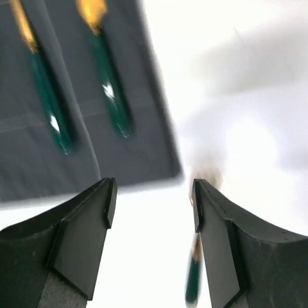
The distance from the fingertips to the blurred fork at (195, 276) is 177 mm.
